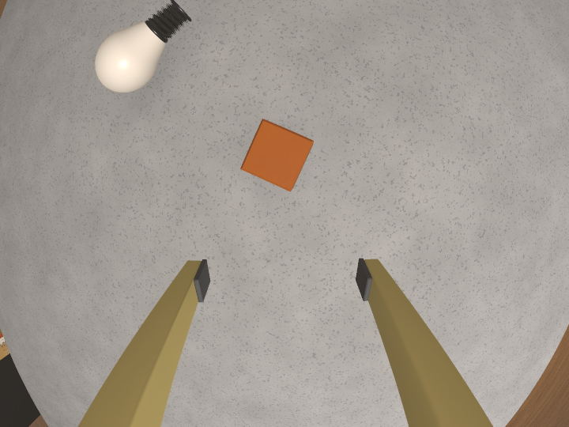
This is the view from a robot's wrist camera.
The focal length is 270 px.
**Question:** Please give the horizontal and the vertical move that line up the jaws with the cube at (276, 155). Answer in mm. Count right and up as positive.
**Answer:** -3, 44

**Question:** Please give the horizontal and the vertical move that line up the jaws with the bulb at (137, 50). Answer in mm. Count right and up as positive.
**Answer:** -99, 120

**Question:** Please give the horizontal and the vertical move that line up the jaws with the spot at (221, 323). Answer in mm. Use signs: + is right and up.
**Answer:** -53, -98

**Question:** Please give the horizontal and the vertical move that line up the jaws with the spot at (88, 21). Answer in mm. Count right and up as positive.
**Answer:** -199, 184

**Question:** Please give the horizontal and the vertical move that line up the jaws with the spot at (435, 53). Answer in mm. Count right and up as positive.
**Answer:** 119, 124

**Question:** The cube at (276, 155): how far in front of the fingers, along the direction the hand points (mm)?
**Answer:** 52

